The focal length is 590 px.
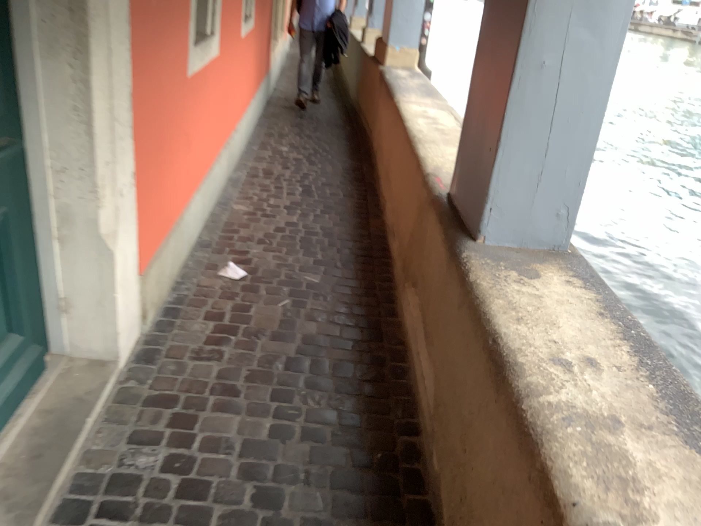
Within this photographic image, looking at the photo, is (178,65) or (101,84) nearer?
(101,84)

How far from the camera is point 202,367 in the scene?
217cm

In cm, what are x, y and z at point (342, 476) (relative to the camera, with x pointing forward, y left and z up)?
(176, 1, -64)

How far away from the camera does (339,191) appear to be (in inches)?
167

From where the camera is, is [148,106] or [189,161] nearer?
[148,106]

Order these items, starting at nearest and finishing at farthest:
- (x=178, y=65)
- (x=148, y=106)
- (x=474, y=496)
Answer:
(x=474, y=496) → (x=148, y=106) → (x=178, y=65)

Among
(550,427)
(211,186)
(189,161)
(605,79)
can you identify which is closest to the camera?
(550,427)

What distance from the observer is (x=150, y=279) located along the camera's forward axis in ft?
7.44

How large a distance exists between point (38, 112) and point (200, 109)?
1.28 meters

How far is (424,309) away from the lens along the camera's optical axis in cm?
229

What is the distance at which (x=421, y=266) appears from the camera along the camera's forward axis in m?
2.44

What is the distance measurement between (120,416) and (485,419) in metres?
1.17

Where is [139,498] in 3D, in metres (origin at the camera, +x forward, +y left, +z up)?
(1.60, 0.56, -0.64)

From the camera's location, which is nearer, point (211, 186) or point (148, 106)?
point (148, 106)

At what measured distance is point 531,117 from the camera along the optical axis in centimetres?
172

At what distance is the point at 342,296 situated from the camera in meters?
2.82

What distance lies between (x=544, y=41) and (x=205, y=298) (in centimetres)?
174

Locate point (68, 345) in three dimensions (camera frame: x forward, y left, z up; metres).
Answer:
(2.05, 0.97, -0.29)

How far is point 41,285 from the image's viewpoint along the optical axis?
1.86 m

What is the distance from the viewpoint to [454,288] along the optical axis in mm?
1837

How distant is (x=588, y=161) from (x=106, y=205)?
150 centimetres

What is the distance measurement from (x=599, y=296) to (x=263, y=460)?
1.10 m

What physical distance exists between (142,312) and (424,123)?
6.62 feet
